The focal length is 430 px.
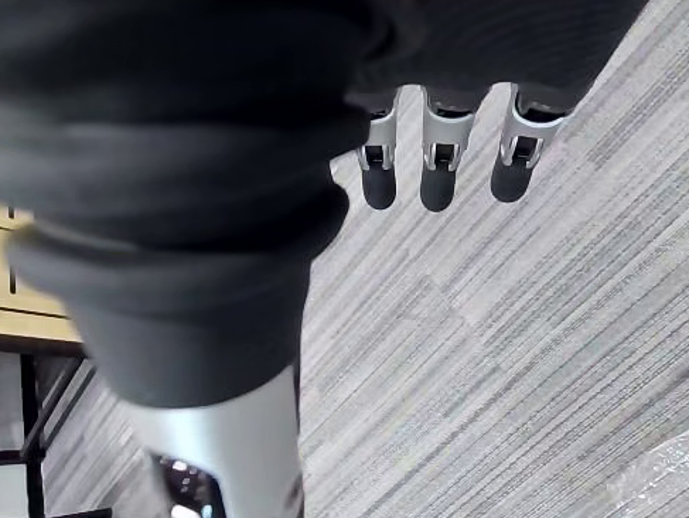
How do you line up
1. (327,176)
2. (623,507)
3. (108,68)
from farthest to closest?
(623,507) → (327,176) → (108,68)

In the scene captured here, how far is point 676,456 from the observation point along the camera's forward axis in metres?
0.534

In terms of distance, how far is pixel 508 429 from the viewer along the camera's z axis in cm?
67.0

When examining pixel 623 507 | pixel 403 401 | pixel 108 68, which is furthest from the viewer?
pixel 403 401

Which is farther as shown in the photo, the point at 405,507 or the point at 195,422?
the point at 405,507

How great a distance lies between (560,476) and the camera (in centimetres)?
61.4

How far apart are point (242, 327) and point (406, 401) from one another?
2.576 ft

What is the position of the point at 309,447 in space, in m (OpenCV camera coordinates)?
(-0.076, 0.414, 0.931)

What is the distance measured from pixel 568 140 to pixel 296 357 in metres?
0.736

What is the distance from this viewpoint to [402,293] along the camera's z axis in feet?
2.728

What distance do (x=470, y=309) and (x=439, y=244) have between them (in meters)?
0.137

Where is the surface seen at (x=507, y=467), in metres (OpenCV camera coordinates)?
(0.261, 0.335, 0.663)

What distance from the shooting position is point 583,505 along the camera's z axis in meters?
0.590

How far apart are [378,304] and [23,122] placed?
830 millimetres

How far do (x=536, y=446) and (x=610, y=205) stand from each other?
15.22 inches

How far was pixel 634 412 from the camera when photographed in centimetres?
57.0

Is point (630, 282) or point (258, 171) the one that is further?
point (630, 282)

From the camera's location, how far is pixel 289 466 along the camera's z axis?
0.281 ft

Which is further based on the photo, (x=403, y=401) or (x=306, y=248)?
(x=403, y=401)

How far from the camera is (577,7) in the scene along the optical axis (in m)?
0.063

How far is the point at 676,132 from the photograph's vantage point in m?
0.586

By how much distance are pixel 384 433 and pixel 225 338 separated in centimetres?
82.4

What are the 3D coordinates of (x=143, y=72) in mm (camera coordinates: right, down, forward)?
(-20, -19, 44)
